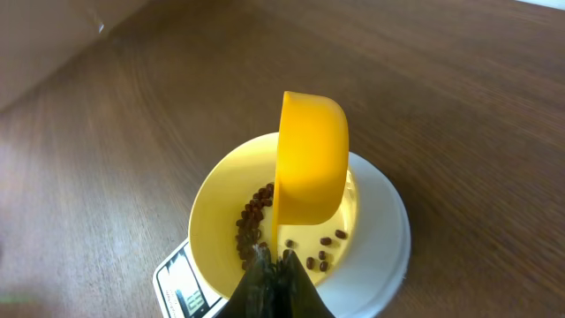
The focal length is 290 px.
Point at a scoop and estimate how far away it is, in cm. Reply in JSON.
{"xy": [312, 151], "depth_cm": 11.5}
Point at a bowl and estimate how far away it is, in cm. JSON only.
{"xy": [242, 173], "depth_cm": 23.5}
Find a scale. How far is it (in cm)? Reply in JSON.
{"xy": [357, 290], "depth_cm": 18.6}
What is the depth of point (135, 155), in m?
0.415
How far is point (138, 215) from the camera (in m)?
0.348
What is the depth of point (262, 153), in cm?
22.9
